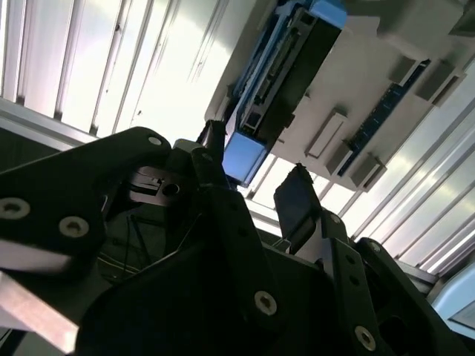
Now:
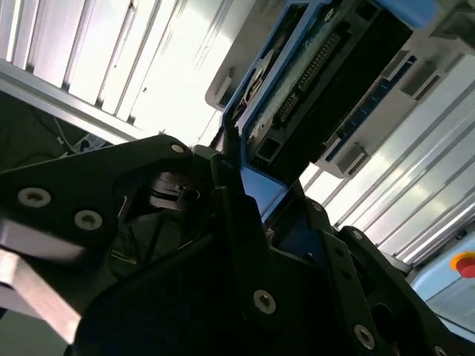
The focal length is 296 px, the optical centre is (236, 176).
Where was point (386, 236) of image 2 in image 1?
[408, 245]
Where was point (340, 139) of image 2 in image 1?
[352, 152]
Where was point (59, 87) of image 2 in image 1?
[51, 117]
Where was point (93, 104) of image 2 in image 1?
[87, 132]
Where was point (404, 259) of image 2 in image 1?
[429, 270]
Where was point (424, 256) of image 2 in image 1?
[450, 266]
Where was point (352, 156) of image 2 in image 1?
[366, 168]
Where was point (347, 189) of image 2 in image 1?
[362, 201]
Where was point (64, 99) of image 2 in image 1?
[58, 129]
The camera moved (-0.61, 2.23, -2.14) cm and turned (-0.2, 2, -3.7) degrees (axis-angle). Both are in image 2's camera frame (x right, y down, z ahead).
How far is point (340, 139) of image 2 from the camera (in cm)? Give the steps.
Same point in image 1: (352, 152)
Lens distortion: small
Without the rotation = (352, 152) rotated by (0.2, -2, 3.7) degrees = (342, 158)
Parallax in y = 158 - 139 = 19 px
Pixels from centre = 158 - 176 = -18 px
Depth = (focal length · move down - pixels from centre · move ahead) / parallax = (296 · 2.23 - (-18) · (-2.14)) / 19 = (660.08 - 38.52) / 19 = 621.56 / 19 = 32.7 cm
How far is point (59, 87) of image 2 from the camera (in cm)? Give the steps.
Same point in image 1: (51, 117)
Lens distortion: small
Without the rotation = (51, 117) rotated by (0.2, -2, 3.7) degrees = (41, 102)
Parallax in x = 41 - 59 = -18 px
Pixels from centre = 41 - 236 = -195 px
Depth = (focal length · move right - pixels from centre · move ahead) / parallax = (296 · (-0.61) - (-195) · (-2.14)) / (-18) = (-180.56 - 417.3) / (-18) = -597.86 / (-18) = 33.2 cm
